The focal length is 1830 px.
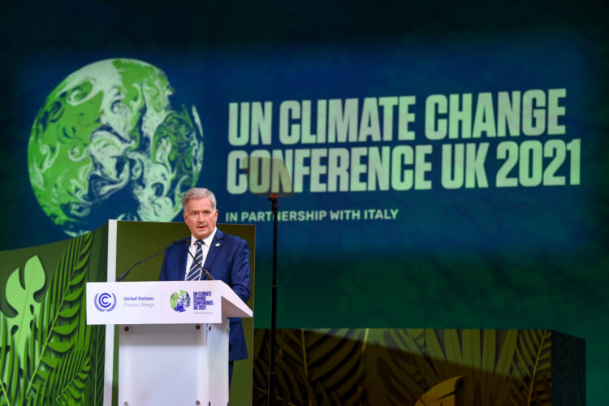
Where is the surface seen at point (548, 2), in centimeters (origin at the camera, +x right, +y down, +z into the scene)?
(189, -156, 1419)

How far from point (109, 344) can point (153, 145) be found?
25.9 feet

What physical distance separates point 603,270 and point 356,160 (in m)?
2.40

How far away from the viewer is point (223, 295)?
6.50 m

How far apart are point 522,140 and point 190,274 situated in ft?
22.0

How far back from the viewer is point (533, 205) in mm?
13836

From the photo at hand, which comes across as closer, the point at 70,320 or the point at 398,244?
the point at 70,320

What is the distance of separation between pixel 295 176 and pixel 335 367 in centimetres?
474

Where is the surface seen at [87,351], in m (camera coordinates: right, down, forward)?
(-1.00, 0.68, 8.40)

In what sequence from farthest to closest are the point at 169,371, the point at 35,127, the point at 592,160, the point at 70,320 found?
the point at 35,127
the point at 592,160
the point at 70,320
the point at 169,371

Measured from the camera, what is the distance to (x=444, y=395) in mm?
9953

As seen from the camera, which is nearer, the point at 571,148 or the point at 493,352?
the point at 493,352

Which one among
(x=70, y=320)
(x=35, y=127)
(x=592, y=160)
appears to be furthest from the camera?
(x=35, y=127)

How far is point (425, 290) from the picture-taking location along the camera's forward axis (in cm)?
1416

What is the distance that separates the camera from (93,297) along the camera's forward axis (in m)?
6.63

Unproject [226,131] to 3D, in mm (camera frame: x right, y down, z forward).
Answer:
(-659, -598, 15406)

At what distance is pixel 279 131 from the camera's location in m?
15.1

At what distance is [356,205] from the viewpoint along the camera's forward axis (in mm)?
14617

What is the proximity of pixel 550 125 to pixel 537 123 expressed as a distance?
11 centimetres

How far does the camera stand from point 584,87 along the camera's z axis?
13.8 metres

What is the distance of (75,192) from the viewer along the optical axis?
1596 centimetres

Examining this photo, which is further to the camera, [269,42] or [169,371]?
[269,42]

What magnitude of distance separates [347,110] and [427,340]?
4996mm
